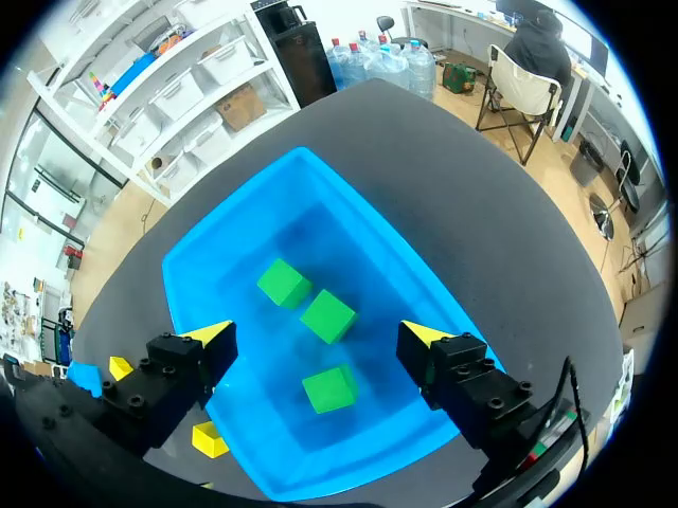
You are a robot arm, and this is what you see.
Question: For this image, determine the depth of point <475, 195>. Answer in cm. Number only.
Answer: 19.1

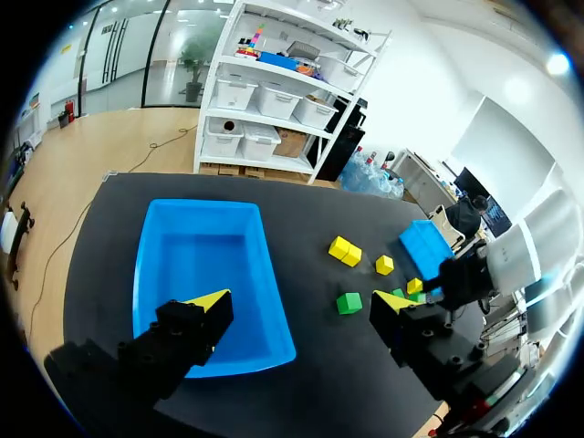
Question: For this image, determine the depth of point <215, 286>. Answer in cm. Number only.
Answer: 24.9

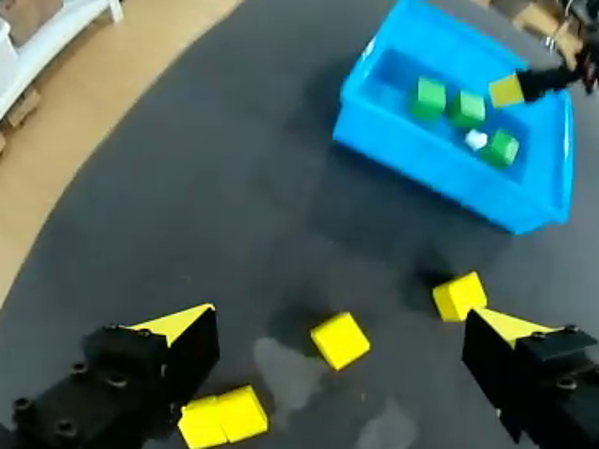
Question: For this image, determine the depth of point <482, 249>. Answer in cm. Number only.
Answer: 30.0

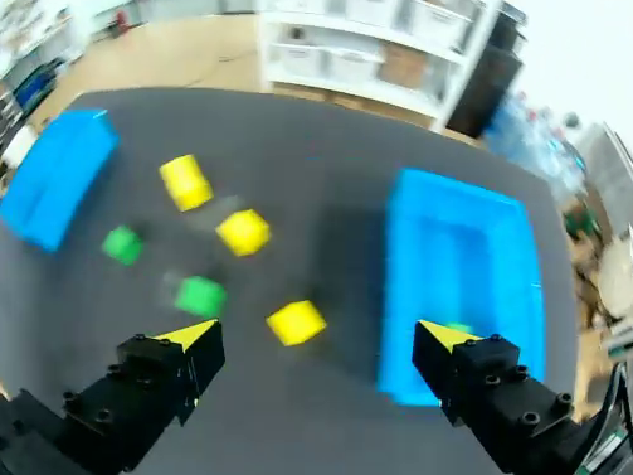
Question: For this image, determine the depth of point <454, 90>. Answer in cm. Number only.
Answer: 119.0

